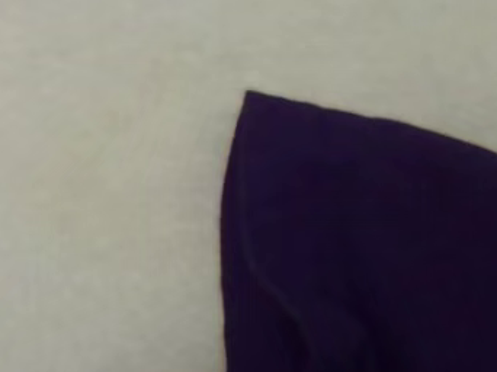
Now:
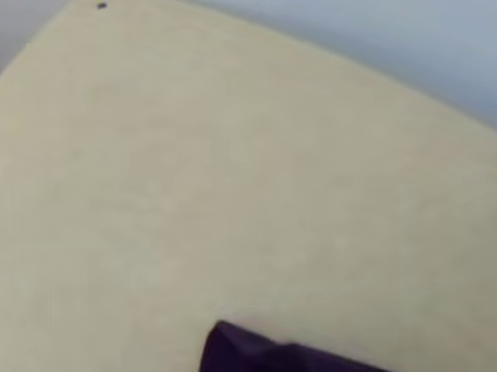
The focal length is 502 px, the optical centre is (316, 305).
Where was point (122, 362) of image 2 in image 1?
[133, 104]
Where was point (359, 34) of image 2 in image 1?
out of view
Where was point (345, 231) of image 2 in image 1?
out of view
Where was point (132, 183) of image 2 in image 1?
out of view
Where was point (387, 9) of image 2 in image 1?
out of view
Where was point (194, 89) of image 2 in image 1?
out of view
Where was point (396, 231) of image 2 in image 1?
out of view
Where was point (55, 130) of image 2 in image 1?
out of view
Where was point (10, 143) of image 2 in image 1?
out of view
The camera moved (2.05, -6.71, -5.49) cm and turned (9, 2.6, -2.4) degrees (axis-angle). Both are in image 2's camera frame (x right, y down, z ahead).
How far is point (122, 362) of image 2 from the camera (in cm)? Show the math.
Match in image 1: (133, 104)
Lens distortion: too large to triangulate
Estimated depth ≈ 20.2 cm
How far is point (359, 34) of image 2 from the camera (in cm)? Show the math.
Match in image 1: out of view, so can't triangulate
Estimated depth ≈ 27.7 cm
